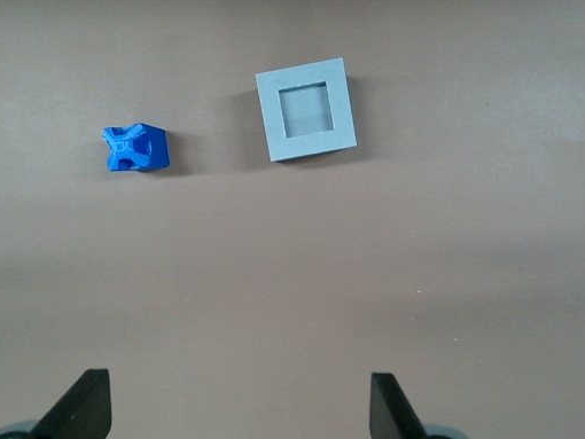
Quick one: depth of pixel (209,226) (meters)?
Close to 0.547m.
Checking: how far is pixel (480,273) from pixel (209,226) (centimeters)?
Somewhere around 34.1cm.
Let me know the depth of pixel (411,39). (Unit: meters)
Looks like 0.524m.
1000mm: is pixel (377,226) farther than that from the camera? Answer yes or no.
no
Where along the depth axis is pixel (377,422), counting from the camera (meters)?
Roughly 0.131m.
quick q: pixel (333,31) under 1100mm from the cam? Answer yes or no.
yes
